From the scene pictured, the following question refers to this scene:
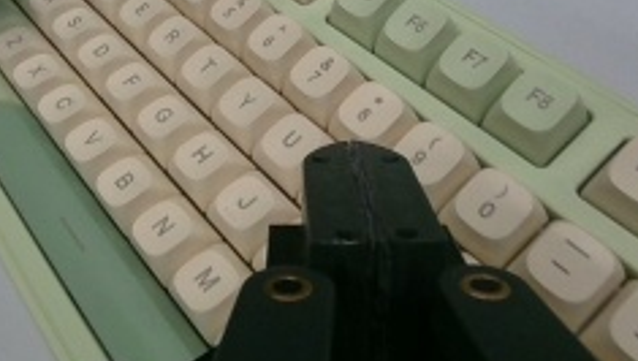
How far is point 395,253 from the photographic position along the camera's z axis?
7.6 centimetres

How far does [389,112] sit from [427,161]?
16 mm

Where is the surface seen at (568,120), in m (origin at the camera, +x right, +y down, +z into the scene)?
(0.057, -0.014, 0.137)

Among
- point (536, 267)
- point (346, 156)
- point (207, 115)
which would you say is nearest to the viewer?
point (346, 156)

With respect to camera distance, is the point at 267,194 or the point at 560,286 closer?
the point at 560,286

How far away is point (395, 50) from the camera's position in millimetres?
158

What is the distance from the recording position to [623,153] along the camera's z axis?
0.128 metres

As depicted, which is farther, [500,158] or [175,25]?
[175,25]

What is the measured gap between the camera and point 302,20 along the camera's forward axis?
0.176 m

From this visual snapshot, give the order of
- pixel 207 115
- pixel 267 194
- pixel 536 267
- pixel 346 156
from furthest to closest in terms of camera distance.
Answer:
pixel 207 115 > pixel 267 194 > pixel 536 267 > pixel 346 156

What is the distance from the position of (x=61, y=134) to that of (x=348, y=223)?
11.8 centimetres

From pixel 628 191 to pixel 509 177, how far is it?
0.024 metres

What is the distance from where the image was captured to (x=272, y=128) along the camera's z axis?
153mm

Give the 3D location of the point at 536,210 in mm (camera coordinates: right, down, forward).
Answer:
(46, 6, 127)

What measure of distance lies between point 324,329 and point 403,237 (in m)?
0.020

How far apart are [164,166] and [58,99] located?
0.142 feet

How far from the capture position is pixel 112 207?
149 millimetres

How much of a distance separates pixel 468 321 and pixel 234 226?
85mm

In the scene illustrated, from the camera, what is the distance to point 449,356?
0.067 m

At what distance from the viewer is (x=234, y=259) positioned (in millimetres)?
139

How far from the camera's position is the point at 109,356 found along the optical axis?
0.137 metres

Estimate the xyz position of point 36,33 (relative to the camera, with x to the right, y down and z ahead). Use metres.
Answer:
(-0.096, -0.050, 0.193)

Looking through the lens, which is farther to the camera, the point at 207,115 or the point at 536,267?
the point at 207,115
